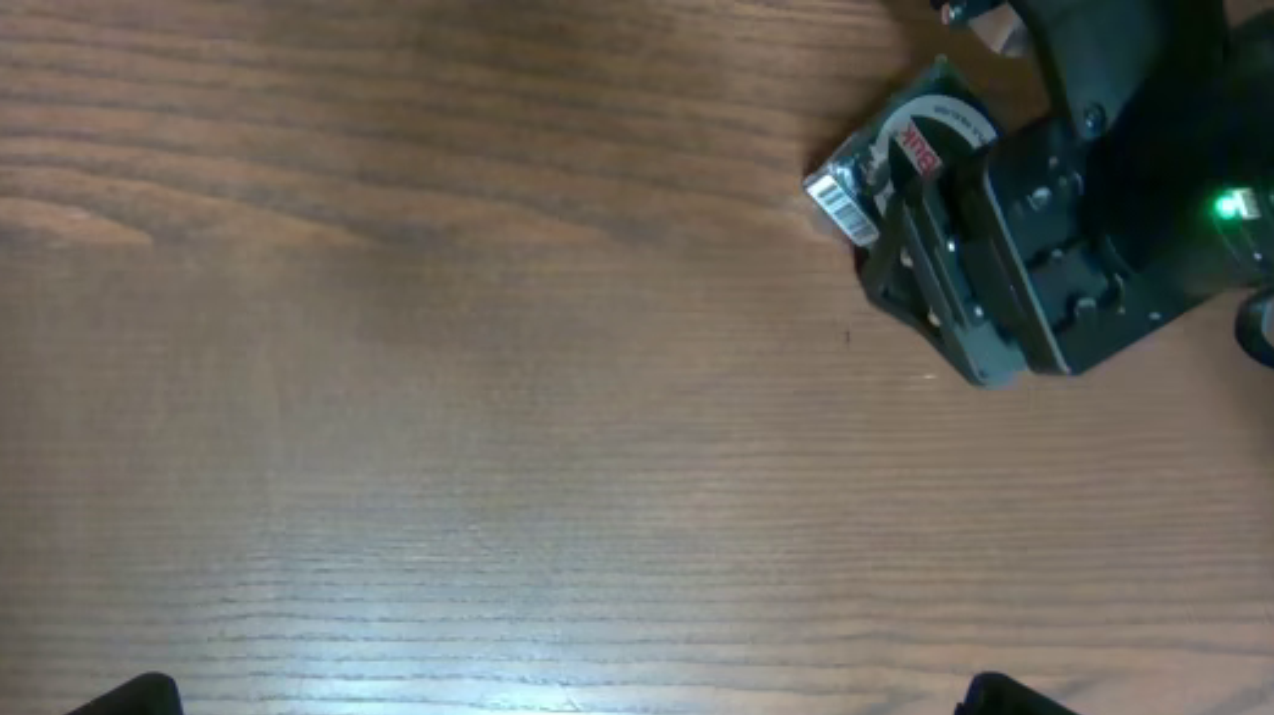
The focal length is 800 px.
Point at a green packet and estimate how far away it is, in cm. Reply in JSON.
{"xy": [935, 123], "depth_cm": 28.6}
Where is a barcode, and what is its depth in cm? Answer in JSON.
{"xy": [828, 191], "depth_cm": 29.5}
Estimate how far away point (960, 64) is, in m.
0.31
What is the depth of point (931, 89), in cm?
28.9
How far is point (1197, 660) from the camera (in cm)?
33.5
